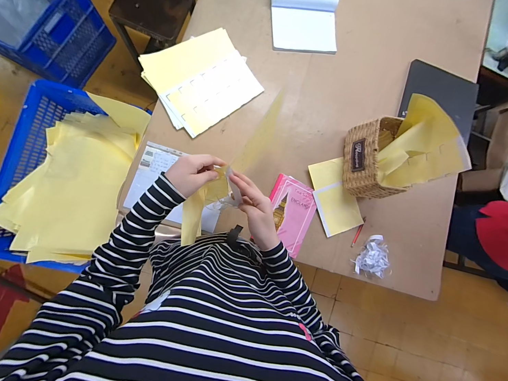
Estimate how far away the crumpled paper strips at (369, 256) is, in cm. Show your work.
Opposite edges: (378, 234), (378, 277)
Actual size across the line of sight ≈ 15.9 cm
Apparent size = 277 − 234 = 43 px
Focal length ≈ 220 px
Distance from the camera = focal length × actual size ÷ apparent size = 220 × 15.9 ÷ 43 = 81.3 cm
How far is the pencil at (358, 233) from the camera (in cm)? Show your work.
Opposite edges: (365, 217), (351, 247)
Actual size across the line of sight ≈ 12.5 cm
Apparent size = √((365 − 351)² + (247 − 217)²) = 33 px
Distance from the camera = focal length × actual size ÷ apparent size = 220 × 12.5 ÷ 33 = 83.3 cm
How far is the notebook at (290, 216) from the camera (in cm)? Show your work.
Opposite edges: (311, 188), (286, 248)
Actual size across the line of sight ≈ 23.2 cm
Apparent size = √((311 − 286)² + (248 − 188)²) = 65 px
Distance from the camera = focal length × actual size ÷ apparent size = 220 × 23.2 ÷ 65 = 78.5 cm
